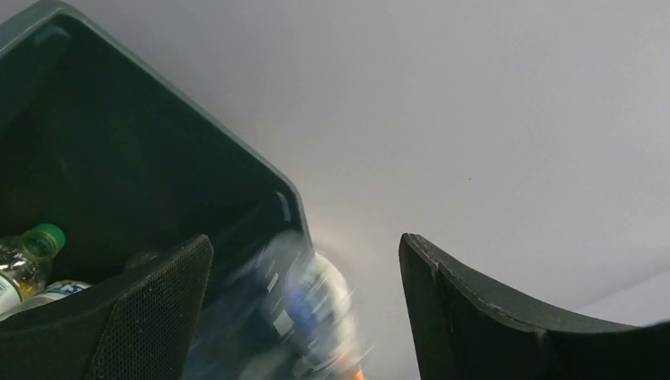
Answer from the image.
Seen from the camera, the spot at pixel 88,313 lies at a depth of 2.9 inches.
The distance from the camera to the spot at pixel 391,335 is 34.1 inches.
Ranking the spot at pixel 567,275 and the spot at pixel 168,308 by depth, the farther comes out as the spot at pixel 567,275.
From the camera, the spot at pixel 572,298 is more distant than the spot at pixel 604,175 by 11.7 inches.
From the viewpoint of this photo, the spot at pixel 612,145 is 22.2 inches away.
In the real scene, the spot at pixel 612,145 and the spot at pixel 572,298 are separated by 19.2 inches, point to point.
